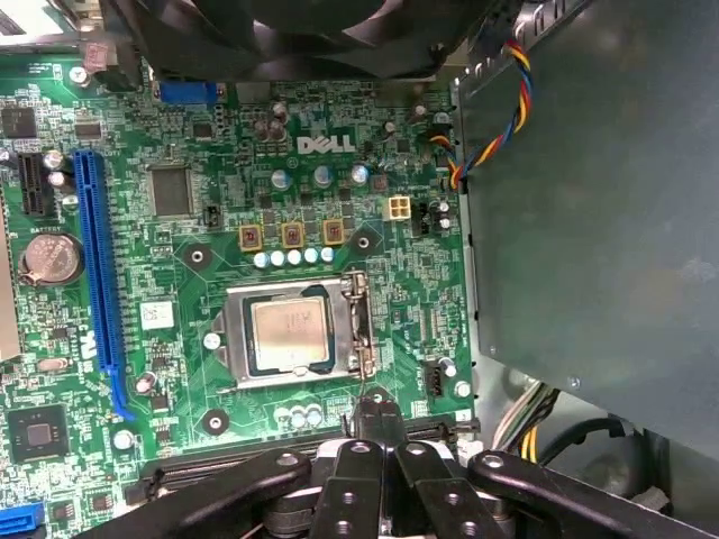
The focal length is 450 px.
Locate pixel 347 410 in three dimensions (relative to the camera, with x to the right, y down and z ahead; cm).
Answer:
(-0.5, 6.3, 21.1)

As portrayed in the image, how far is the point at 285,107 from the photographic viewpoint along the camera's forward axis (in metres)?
0.201

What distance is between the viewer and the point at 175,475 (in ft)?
0.629

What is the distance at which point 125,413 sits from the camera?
7.07 inches

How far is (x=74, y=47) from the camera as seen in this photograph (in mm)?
180

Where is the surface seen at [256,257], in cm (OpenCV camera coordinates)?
(-4.3, -0.9, 19.2)

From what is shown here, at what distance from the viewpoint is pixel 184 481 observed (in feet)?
0.631

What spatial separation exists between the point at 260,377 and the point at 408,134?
0.133 meters

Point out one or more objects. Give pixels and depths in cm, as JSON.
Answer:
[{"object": "grey power supply box", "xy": [584, 226], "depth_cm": 14.5}, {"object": "cpu", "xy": [290, 334], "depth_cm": 19.9}, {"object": "green motherboard", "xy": [167, 325], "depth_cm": 19.5}]

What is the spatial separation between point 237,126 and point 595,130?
14.3 cm

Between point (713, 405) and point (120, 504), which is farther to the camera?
point (120, 504)

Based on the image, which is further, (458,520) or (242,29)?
(242,29)

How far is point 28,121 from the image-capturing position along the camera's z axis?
18.1 cm

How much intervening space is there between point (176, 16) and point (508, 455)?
0.147 m

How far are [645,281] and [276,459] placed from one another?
0.359 feet

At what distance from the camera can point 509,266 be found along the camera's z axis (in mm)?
196

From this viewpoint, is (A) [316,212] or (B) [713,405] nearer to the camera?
(B) [713,405]

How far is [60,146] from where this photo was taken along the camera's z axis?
184 millimetres
